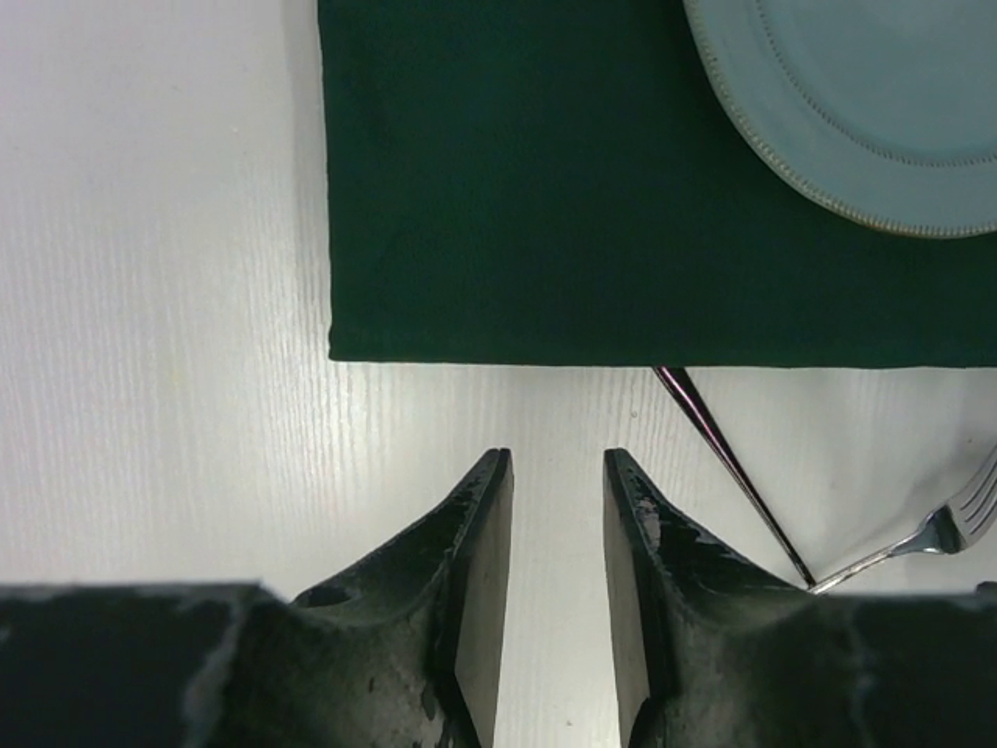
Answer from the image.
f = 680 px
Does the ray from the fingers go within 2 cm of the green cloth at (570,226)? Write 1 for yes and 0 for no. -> 0
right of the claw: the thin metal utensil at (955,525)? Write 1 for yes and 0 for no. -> 1
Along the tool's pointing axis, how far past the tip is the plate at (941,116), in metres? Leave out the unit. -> 0.162
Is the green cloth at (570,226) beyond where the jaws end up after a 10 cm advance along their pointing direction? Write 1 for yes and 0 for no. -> 1
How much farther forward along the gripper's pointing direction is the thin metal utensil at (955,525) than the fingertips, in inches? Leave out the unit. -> 2.6
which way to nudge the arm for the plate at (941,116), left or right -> right
